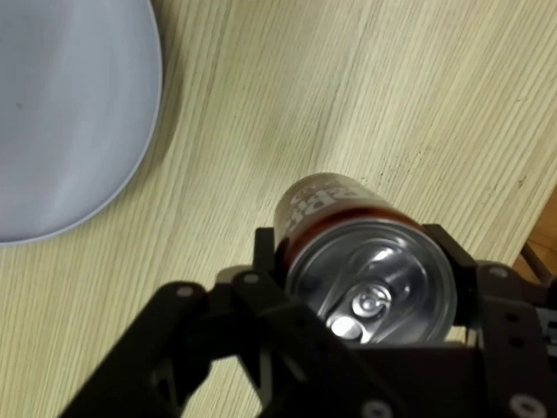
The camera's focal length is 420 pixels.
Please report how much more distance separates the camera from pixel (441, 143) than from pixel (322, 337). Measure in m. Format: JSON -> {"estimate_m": 0.23}
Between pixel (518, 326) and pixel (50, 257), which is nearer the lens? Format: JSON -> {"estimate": "pixel (518, 326)"}
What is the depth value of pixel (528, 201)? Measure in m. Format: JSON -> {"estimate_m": 0.34}
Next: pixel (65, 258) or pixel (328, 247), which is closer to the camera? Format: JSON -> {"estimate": "pixel (328, 247)"}
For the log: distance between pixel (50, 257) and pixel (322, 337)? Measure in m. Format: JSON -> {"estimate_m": 0.31}
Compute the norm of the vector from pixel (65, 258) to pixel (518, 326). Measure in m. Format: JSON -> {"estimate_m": 0.33}
